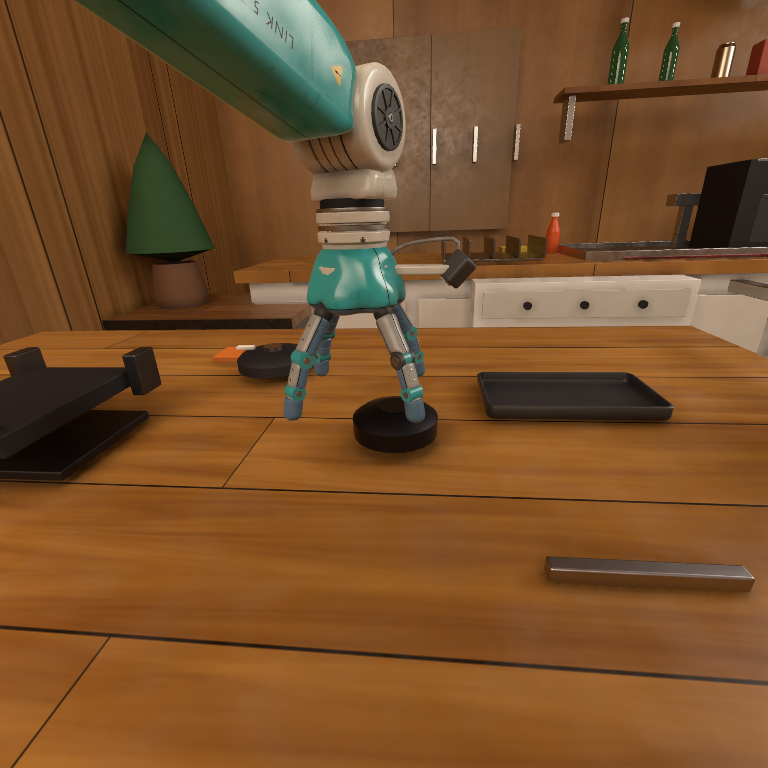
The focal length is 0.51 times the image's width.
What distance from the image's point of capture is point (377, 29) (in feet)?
7.19

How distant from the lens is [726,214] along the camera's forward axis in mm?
1624

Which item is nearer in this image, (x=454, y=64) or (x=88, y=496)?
(x=88, y=496)

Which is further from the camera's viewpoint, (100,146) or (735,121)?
(735,121)

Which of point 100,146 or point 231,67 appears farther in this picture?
point 100,146

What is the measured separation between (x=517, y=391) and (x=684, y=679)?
0.35 metres

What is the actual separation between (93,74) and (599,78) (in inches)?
93.03

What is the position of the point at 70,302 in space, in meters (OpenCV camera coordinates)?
(-1.090, -0.283, 1.428)

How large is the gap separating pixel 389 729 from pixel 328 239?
30.6 cm

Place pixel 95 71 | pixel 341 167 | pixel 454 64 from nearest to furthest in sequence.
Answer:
pixel 341 167 < pixel 95 71 < pixel 454 64

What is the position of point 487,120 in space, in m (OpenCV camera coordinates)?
(0.562, -1.432, 2.230)

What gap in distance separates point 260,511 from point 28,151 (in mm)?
1602

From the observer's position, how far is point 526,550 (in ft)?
0.95

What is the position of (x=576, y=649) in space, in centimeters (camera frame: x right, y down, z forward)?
(10.4, 14.4, 22.3)

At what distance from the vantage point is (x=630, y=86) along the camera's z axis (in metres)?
1.83

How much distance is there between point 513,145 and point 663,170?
871 millimetres

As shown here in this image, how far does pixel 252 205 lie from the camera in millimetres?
2589

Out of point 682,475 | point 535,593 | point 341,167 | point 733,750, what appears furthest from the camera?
point 682,475

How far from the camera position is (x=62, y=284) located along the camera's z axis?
1.40 m

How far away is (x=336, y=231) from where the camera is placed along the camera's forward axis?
31.7 centimetres

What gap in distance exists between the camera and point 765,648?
0.22 m

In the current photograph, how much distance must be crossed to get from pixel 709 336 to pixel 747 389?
26.7 centimetres

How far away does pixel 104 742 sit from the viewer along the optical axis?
19.0 centimetres
